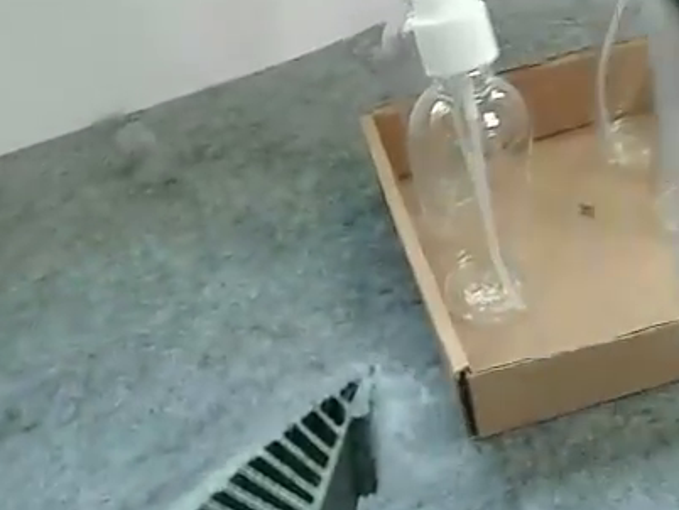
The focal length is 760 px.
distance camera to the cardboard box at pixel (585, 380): 24.5 centimeters
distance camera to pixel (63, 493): 28.7 centimeters
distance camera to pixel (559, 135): 36.3 centimeters
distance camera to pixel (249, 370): 30.8 centimeters
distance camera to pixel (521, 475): 24.9 centimeters
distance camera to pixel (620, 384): 25.0 centimeters
